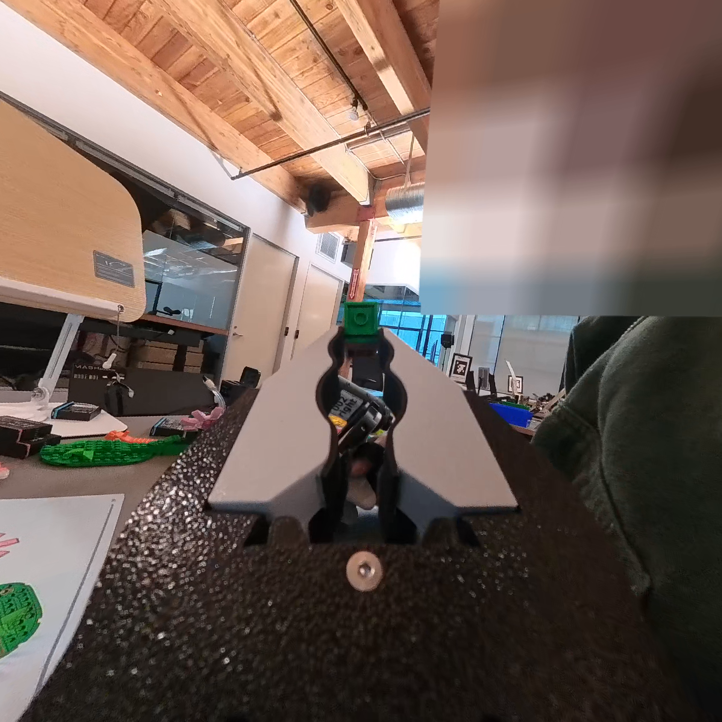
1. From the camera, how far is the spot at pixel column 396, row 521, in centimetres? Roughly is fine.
About 27 centimetres from the camera.
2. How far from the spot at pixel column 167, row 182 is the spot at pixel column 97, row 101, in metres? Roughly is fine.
That's roughly 0.77 metres.
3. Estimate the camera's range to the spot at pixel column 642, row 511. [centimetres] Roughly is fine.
I'd say 15 centimetres.
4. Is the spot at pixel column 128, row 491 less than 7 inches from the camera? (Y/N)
N
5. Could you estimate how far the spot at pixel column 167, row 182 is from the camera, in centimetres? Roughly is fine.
Its depth is about 343 centimetres.
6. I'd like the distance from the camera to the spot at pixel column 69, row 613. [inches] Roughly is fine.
It's 6 inches away.
